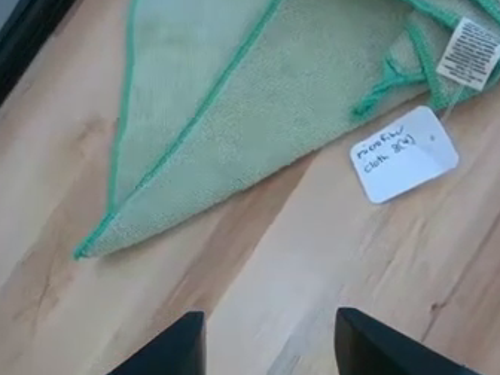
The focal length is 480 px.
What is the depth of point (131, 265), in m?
0.29
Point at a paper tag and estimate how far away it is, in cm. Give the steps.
Pixel: (405, 154)
Edges: (359, 179), (445, 132)
Size in the image = sqrt((445 - 359)^2 + (179 - 132)^2) = 98 px
Real size ≈ 5.1 cm
Depth = focal length * real size / size in the image = 480 * 5.1 / 98 = 25.0 cm
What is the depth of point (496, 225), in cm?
24.0
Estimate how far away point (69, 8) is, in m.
0.36
